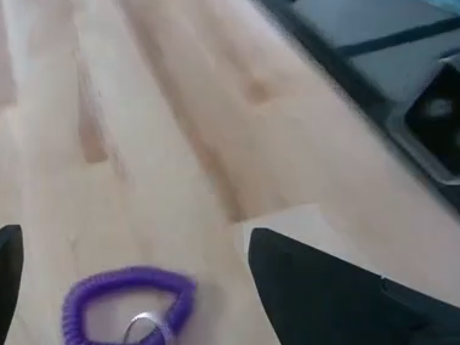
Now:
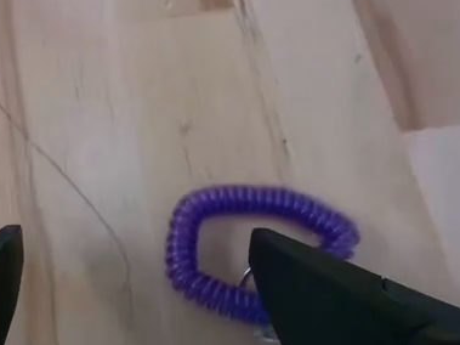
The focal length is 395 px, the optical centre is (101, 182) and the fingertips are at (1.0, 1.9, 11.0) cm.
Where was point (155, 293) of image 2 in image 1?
out of view
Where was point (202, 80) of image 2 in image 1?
[87, 209]
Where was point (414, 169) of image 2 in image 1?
[238, 248]
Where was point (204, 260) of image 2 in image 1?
[92, 331]
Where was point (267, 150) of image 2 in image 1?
[135, 249]
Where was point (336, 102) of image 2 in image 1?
[183, 210]
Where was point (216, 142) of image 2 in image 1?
[98, 248]
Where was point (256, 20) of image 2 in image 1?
[124, 164]
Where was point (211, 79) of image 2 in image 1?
[94, 207]
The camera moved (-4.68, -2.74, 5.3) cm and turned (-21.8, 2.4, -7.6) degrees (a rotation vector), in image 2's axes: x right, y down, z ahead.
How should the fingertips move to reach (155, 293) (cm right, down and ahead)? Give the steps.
In image 1: out of view, so can't triangulate
Depth ≈ 11.9 cm
Right of the camera = (x - centre x) * depth / focal length = (155 - 101) * 11.9 / 395 = 1.6 cm
Down from the camera = (y - centre y) * depth / focal length = (293 - 182) * 11.9 / 395 = 3.3 cm
From the fingertips = (right, down, depth) - fingertips = (1.6, 3.3, 11.9) - (1.0, 1.9, 11.0) = (0.6, 1.4, 0.9) cm
Would closing now pinch that exact spot? maybe
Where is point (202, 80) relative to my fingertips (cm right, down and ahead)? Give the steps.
In image 1: (87, 209)
Lens distortion: small
Without the rotation = (87, 209) rotated by (21.8, -2.4, 7.6) degrees = (76, 51)
Parallax in x = 76 - 202 = -126 px
Pixels from centre = 76 - 101 = -25 px
Depth = (focal length * move right - pixels from centre * move ahead) / parallax = (395 * (-4.68) - (-25) * 5.3) / (-126) = (-1848.6 - (-132.5)) / (-126) = -1716.1 / (-126) = 13.6 cm
Right of the camera = (x - centre x) * depth / focal length = (202 - 101) * 13.6 / 395 = 3.5 cm
Down from the camera = (y - centre y) * depth / focal length = (80 - 182) * 13.6 / 395 = -3.5 cm
From the fingertips = (right, down, depth) - fingertips = (3.5, -3.5, 13.6) - (1.0, 1.9, 11.0) = (2.5, -5.4, 2.6) cm
Would closing now pinch that exact spot? no
